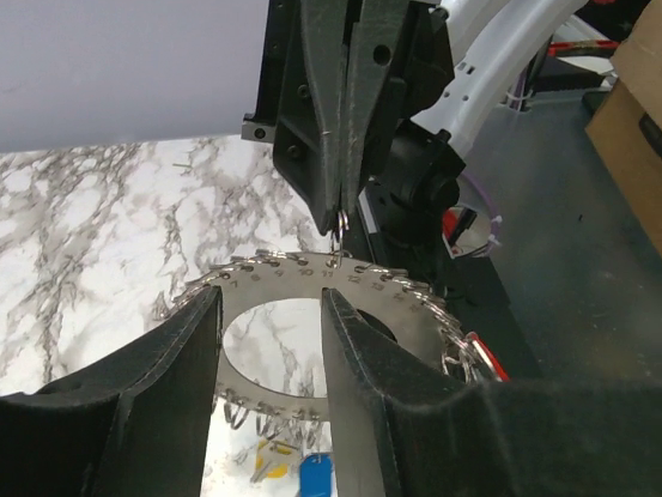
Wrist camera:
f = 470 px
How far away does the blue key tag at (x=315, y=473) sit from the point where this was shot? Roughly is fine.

38 cm

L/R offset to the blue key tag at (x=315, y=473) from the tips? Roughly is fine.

right 3 cm

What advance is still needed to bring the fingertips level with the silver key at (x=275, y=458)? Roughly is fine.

3 cm

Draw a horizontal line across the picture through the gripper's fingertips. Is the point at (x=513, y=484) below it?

yes

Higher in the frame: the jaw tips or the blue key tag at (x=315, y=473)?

the jaw tips

